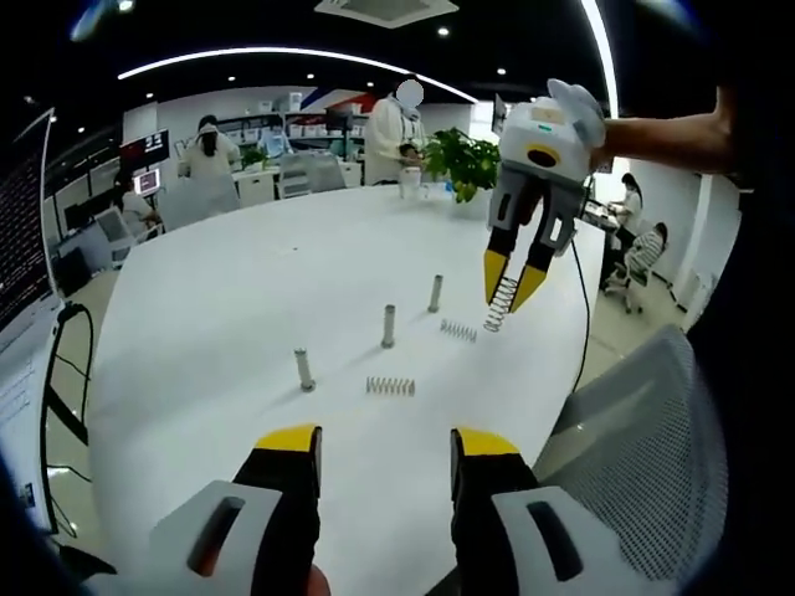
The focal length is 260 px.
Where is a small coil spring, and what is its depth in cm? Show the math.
Location: (377, 384)
Edge pixels: (365, 384), (414, 387)
Size in pixels = √((414 - 365)² + (387 - 384)²) = 49 px
True size ≈ 5.3 cm
Depth = focal length × true size / size in pixels = 260 × 5.3 / 49 = 28.1 cm
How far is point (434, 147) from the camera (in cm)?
79.9
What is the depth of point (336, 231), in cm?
67.6
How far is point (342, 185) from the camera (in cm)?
245.0
